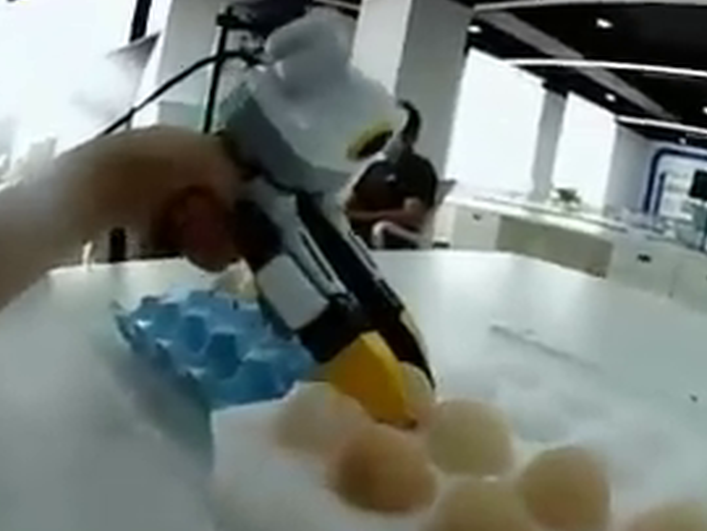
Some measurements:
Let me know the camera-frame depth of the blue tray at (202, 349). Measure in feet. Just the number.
1.2
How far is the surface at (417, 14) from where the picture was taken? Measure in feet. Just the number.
14.8
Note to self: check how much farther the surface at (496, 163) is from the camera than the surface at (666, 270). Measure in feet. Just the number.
11.5
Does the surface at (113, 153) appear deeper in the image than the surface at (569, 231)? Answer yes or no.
No
